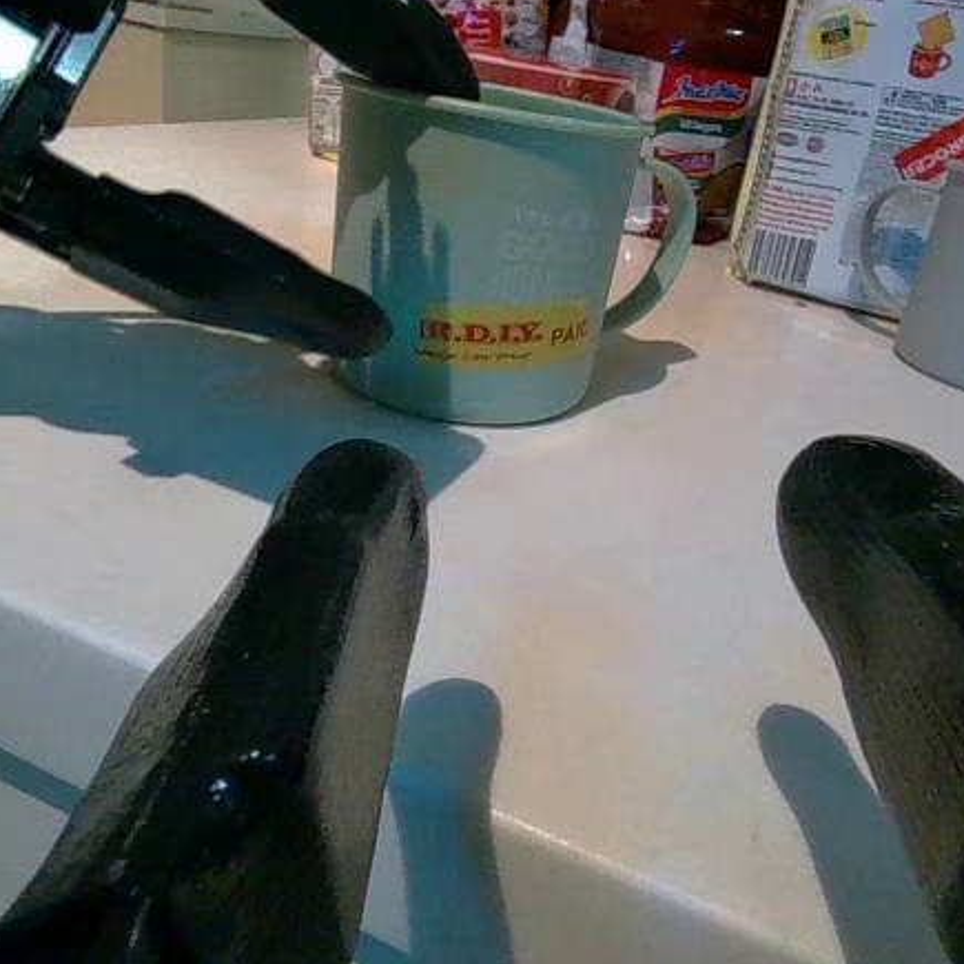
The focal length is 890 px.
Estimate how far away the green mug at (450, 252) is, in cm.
23.4
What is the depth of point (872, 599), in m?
0.084
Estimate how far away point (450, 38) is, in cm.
19.9
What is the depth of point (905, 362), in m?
0.372
